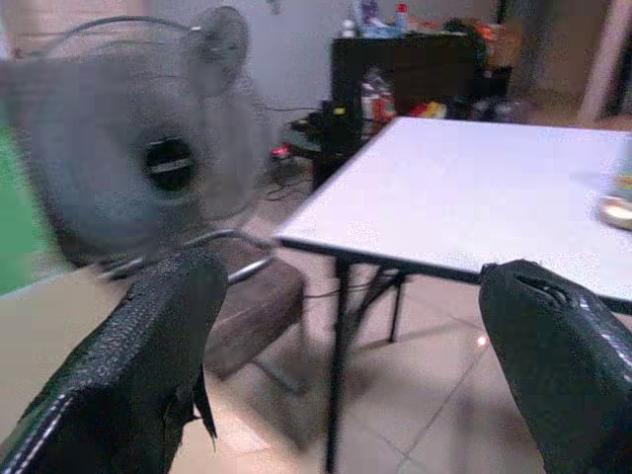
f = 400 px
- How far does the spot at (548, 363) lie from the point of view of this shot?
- It's 72 mm away.
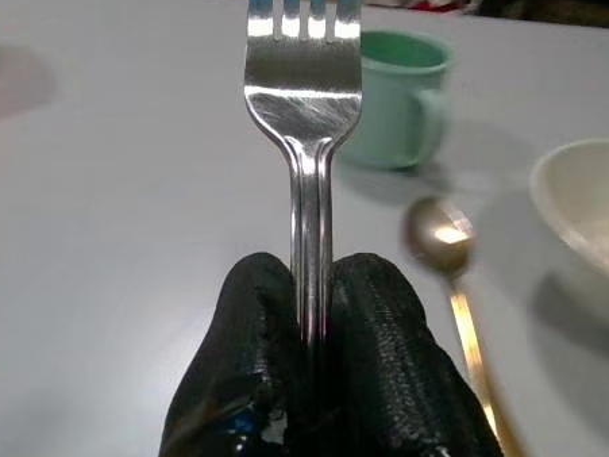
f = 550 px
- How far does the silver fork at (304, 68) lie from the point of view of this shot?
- It's 122 mm away.
